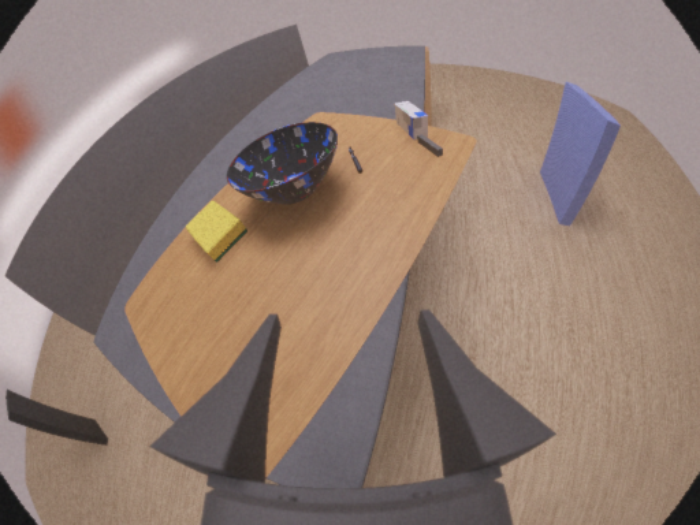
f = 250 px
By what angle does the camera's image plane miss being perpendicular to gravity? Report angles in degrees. 35 deg.
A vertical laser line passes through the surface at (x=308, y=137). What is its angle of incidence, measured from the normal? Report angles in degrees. 60 deg.
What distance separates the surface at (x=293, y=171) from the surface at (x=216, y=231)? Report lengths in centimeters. 17 cm.
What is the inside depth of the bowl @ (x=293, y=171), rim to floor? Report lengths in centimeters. 7 cm.
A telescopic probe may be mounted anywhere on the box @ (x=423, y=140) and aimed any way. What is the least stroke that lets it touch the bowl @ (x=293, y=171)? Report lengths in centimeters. 15 cm.
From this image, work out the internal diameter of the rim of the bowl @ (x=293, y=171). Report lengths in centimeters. 17 cm.
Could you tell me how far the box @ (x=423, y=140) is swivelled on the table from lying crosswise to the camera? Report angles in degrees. 66 deg.
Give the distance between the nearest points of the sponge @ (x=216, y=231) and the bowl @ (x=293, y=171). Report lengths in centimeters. 4 cm.
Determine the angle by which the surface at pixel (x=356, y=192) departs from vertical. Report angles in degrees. 90 deg.
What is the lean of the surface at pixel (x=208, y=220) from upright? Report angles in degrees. 90 deg.
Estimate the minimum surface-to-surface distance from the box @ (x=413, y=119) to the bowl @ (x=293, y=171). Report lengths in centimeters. 14 cm.
